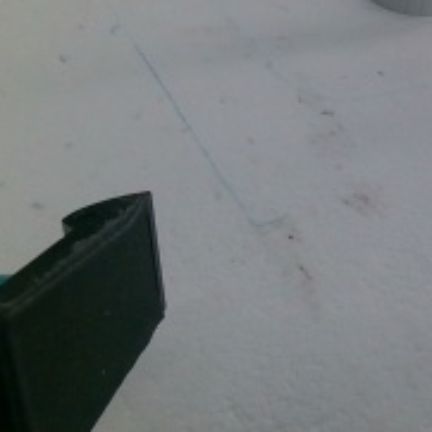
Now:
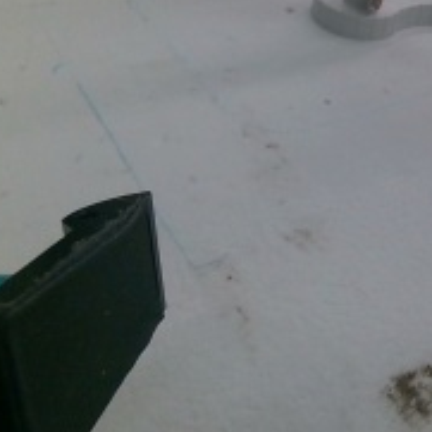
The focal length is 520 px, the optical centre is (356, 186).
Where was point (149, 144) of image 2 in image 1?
[207, 105]
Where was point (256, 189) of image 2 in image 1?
[314, 154]
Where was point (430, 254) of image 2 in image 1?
out of view
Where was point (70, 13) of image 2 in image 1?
out of view
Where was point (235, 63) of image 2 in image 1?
[288, 31]
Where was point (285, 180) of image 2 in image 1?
[341, 146]
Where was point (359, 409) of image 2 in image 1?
[423, 370]
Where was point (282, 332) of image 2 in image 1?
[345, 292]
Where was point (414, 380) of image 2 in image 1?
out of view
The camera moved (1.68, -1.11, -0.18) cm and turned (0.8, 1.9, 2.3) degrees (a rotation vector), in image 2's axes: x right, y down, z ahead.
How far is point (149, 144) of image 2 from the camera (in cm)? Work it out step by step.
Same point in image 1: (207, 105)
Lens distortion: small
Corrected for the turn = (207, 105) rotated by (-0.8, -1.9, -2.3) degrees = (185, 118)
Disparity in x = 185 - 149 = 36 px
Pixels from centre = 185 - 356 = -171 px
Depth = (focal length · move right - pixels from centre · move ahead) / disparity = (520 · 1.68 - (-171) · (-0.18)) / 36 = (873.6 - 30.78) / 36 = 842.82 / 36 = 23.4 cm
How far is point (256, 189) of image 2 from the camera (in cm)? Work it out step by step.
Same point in image 1: (314, 154)
Lens distortion: small
Corrected for the turn = (314, 154) rotated by (-0.8, -1.9, -2.3) degrees = (296, 163)
Disparity in x = 296 - 256 = 40 px
Pixels from centre = 296 - 356 = -60 px
Depth = (focal length · move right - pixels from centre · move ahead) / disparity = (520 · 1.68 - (-60) · (-0.18)) / 40 = (873.6 - 10.8) / 40 = 862.8 / 40 = 21.6 cm
